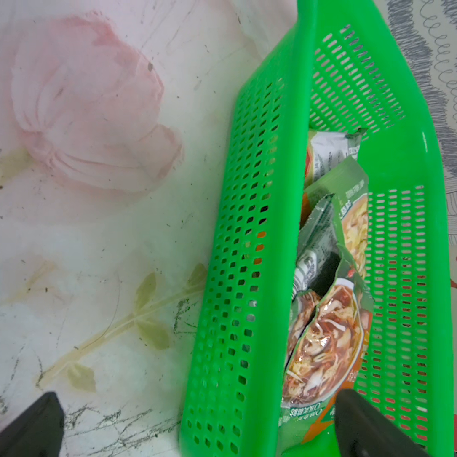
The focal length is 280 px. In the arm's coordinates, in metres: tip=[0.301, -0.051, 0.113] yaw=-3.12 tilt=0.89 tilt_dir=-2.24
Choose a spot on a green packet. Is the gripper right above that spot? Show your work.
Green packet: at (323, 364)
Where the gripper would land: (102, 360)
Error right in the picture ≈ 0.155 m
Error up in the picture ≈ -0.013 m
Picture right, in the arm's axes = (cos(yaw), sin(yaw)) = (cos(-3.12), sin(-3.12)) = (-1.000, -0.022)
Picture up, in the arm's axes = (-sin(yaw), cos(yaw)) = (0.022, -1.000)
Move = error right × picture right + error up × picture up = 0.155 × (-1.000, -0.022) + (-0.013) × (0.022, -1.000) = (-0.155, 0.010) m
Target = tip + move = (0.301, -0.051) + (-0.155, 0.010) = (0.146, -0.041) m
Length of the move = √((-0.155)² + 0.010²) = 0.155 m
Lined up (within 0.02 m)? 0.155 ≥ 0.02, so no
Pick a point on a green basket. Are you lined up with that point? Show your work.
Green basket: at (335, 79)
Where the gripper would land: (102, 360)
Error right in the picture ≈ 0.179 m
Error up in the picture ≈ 0.218 m
Picture right, in the arm's axes = (cos(yaw), sin(yaw)) = (cos(-3.12), sin(-3.12)) = (-1.000, -0.022)
Picture up, in the arm's axes = (-sin(yaw), cos(yaw)) = (0.022, -1.000)
Move = error right × picture right + error up × picture up = 0.179 × (-1.000, -0.022) + 0.218 × (0.022, -1.000) = (-0.174, -0.222) m
Target = tip + move = (0.301, -0.051) + (-0.174, -0.222) = (0.127, -0.273) m
Length of the move = √((-0.174)² + (-0.222)²) = 0.282 m
Lined up (within 0.02 m)? 0.282 ≥ 0.02, so no
